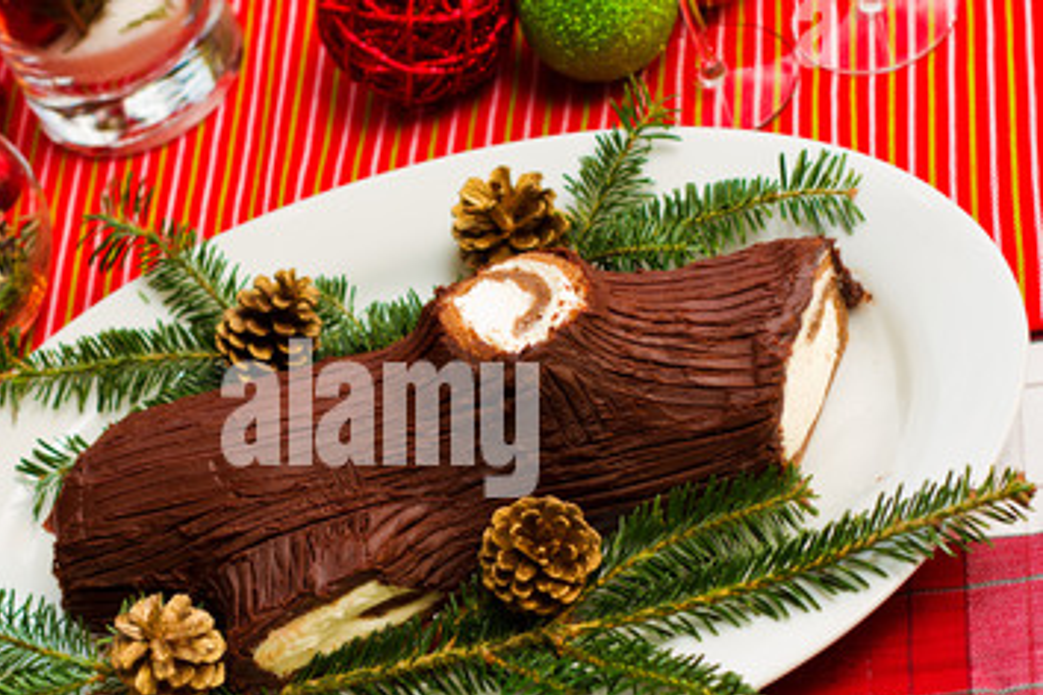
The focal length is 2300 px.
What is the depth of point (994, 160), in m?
0.835
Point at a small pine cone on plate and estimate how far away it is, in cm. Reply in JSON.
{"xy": [166, 655], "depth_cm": 72.9}
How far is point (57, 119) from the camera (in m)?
0.946
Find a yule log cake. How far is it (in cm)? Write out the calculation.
Location: (428, 522)
Opposite edges: (63, 581), (864, 293)
Size in the image = sqrt((864 - 63)^2 + (581 - 293)^2) = 851 px
Physical size ≈ 27.5 cm
Depth = focal length * physical size / size in the image = 2300 * 27.5 / 851 = 74.3 cm
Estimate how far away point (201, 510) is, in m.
0.749
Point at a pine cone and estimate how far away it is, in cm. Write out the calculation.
Location: (537, 555)
Opposite edges: (484, 581), (590, 528)
Size in the image = sqrt((590 - 484)^2 + (581 - 528)^2) = 119 px
Physical size ≈ 3.7 cm
Depth = focal length * physical size / size in the image = 2300 * 3.7 / 119 = 71.5 cm
